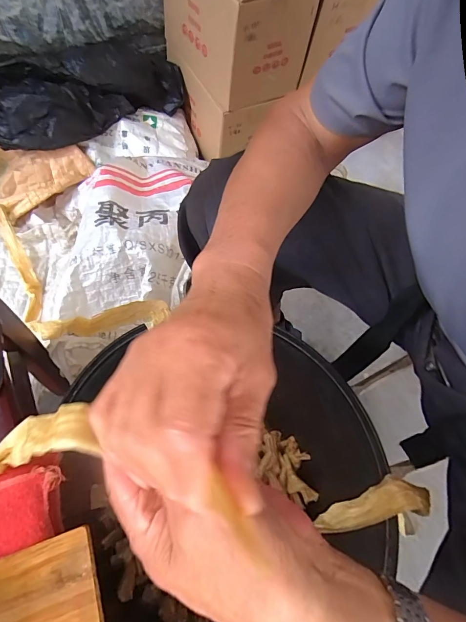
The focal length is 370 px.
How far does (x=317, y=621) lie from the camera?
190 mm

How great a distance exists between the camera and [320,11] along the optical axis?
0.728m

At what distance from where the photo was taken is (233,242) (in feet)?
0.842

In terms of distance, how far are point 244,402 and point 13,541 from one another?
0.226 metres

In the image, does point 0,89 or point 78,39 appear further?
point 78,39

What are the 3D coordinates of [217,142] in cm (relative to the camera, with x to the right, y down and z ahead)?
(-4.6, -47.1, 93.1)

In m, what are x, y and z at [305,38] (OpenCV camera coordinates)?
(0.163, -0.630, 0.766)

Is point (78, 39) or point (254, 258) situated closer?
point (254, 258)

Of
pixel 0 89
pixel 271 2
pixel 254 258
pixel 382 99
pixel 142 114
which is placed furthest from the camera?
pixel 142 114

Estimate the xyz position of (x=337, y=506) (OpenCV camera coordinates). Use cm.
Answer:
(9.9, 18.3, 41.6)

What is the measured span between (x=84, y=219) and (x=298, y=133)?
1.537ft

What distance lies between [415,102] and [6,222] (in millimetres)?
830

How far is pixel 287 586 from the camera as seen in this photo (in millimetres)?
189

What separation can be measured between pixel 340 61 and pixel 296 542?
334 millimetres

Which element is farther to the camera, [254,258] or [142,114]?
[142,114]

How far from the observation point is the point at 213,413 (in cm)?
16.6

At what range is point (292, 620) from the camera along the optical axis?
188 millimetres

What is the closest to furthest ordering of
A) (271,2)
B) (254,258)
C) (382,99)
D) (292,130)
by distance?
(254,258) < (382,99) < (292,130) < (271,2)

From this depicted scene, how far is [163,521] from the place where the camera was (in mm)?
207

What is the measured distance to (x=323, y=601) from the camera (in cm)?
19.7

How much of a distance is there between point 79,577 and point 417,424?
0.700 m

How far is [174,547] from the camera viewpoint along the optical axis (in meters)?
0.198

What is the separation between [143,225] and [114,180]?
14.5cm
